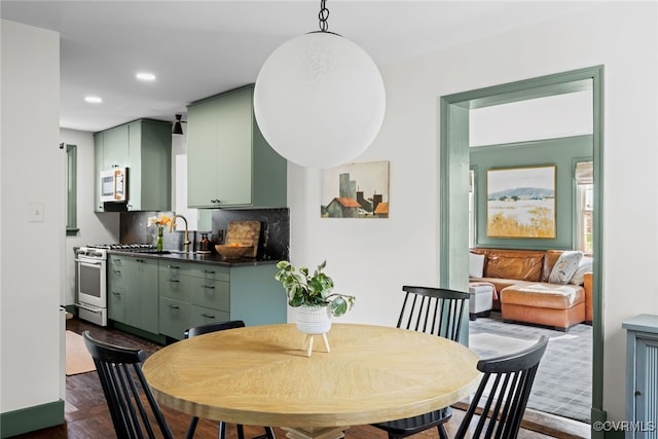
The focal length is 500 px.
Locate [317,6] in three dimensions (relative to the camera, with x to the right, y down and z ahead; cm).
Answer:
(-6, -117, 272)

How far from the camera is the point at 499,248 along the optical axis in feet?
24.4

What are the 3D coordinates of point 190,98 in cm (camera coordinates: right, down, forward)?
(-133, -116, 475)

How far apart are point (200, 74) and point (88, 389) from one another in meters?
2.54

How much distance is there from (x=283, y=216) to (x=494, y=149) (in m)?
4.34

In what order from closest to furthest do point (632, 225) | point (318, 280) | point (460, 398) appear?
point (460, 398) < point (318, 280) < point (632, 225)

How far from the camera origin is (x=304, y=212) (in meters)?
4.33

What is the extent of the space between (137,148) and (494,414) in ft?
17.7

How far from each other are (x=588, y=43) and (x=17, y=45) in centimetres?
325

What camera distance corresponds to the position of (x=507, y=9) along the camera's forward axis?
108 inches

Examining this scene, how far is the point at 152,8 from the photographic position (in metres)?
2.75

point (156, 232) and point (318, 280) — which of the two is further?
point (156, 232)

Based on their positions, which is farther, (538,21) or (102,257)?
(102,257)

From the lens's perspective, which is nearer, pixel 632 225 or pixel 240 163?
pixel 632 225

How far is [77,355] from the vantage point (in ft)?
14.9

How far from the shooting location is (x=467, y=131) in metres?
3.52

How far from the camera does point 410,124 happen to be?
3.55m

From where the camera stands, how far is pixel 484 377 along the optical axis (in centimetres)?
139

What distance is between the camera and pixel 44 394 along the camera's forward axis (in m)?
2.98

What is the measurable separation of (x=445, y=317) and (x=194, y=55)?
2.54 metres

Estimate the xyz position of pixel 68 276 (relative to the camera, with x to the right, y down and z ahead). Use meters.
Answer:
(-3.31, 0.72, 6.30)

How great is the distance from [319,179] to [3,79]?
2295 millimetres

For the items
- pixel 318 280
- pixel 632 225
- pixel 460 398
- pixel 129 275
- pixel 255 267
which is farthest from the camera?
pixel 129 275
